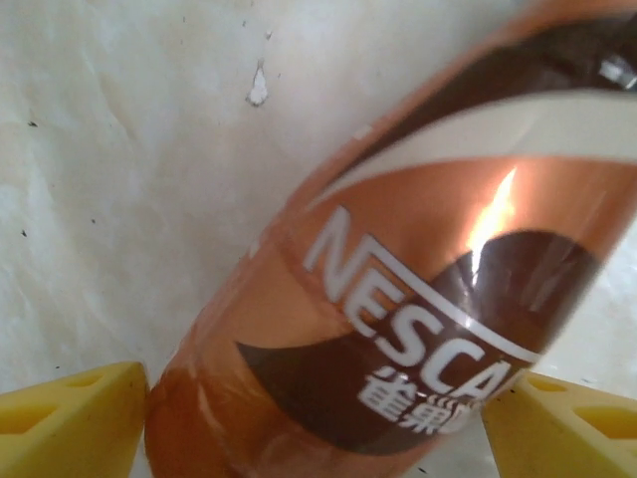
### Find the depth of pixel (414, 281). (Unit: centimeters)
Approx. 6.1 cm

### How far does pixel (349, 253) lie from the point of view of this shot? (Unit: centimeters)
Approx. 6.4 cm

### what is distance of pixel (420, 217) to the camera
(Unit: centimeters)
Approx. 6.1 cm

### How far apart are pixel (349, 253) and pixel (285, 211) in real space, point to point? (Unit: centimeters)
Approx. 5.3 cm

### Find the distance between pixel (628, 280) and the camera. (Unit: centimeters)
Approx. 10.0 cm

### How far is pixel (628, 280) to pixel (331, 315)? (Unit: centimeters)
Approx. 8.6 cm

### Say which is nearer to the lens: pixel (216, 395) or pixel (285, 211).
Pixel (216, 395)

